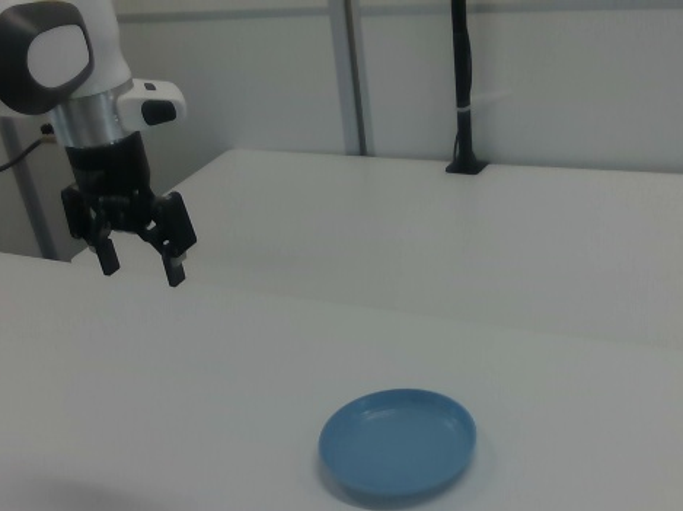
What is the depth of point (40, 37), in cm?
73.0
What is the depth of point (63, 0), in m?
0.770
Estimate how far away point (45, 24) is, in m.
0.739
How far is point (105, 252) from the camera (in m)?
0.984
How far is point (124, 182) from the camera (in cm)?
88.5
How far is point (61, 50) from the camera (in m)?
0.754
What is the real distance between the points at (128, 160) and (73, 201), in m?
0.106
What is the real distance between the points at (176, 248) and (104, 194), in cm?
8.9
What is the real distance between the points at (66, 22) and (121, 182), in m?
0.172
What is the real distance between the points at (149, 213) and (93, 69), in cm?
15.6
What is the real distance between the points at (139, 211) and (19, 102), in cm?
19.1
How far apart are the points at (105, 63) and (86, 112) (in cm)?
4.9
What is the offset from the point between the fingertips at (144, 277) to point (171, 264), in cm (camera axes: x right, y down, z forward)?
3.7, -1.1, -4.2
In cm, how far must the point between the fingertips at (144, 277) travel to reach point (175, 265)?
6.1
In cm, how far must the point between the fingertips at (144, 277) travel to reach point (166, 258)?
6.1
